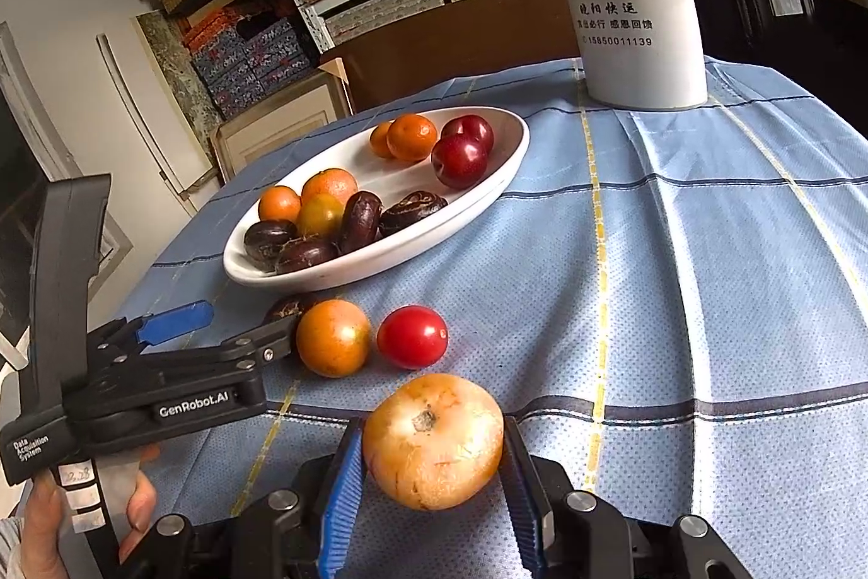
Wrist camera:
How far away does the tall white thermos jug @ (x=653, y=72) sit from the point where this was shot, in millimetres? 261
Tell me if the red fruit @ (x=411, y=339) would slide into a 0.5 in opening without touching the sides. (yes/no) no
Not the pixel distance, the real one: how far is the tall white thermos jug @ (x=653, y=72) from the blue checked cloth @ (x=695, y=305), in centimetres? 27.3
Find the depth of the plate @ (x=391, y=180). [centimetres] 32.4
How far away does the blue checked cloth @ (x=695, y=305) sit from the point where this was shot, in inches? 5.7
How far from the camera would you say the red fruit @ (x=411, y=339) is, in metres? 0.165
